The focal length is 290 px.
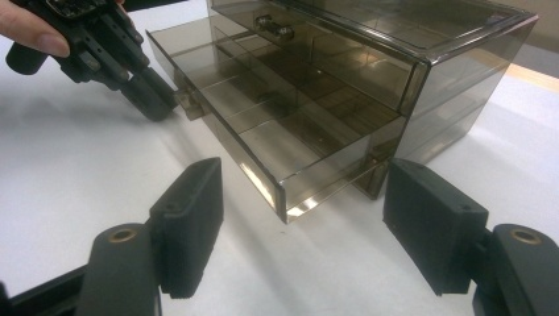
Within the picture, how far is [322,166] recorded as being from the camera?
14.4 centimetres

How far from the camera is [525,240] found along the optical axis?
62 millimetres

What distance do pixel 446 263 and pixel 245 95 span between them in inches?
9.93

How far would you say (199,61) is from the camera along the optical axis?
11.86 inches

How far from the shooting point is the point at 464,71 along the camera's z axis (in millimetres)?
165

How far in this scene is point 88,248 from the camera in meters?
0.17

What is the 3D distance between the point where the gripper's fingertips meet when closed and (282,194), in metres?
0.03

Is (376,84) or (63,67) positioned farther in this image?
(63,67)

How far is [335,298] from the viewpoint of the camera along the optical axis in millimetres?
156

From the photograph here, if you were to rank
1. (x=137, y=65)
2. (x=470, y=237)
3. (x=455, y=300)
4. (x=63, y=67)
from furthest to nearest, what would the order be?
(x=137, y=65) → (x=63, y=67) → (x=455, y=300) → (x=470, y=237)

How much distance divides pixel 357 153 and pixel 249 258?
3.50 inches

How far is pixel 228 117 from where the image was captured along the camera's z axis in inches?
10.56

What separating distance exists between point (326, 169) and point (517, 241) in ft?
0.30

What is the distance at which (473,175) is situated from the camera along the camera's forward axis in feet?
0.73

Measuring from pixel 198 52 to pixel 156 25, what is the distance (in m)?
0.18

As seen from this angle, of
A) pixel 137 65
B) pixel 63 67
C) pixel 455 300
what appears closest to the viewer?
pixel 455 300

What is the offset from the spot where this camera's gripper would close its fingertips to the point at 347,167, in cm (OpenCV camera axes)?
(3.0, -0.1, 4.9)

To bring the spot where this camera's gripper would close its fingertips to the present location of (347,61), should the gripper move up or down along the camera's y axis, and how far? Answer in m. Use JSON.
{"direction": "up", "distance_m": 0.064}

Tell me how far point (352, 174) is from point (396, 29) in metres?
0.08

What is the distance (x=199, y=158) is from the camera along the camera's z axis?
232mm

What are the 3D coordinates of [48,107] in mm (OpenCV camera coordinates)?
(-225, -49, 277)

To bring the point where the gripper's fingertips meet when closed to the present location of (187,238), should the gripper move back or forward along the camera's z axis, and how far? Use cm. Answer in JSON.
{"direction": "back", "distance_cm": 4.5}

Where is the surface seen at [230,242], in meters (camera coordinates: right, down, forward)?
(-0.031, 0.053, 0.179)

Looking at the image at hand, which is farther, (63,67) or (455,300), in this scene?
(63,67)

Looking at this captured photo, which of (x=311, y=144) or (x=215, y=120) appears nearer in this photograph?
(x=215, y=120)

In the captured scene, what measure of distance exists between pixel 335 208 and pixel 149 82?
196 millimetres

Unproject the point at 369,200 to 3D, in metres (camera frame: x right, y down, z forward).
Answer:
(0.064, 0.031, 0.203)
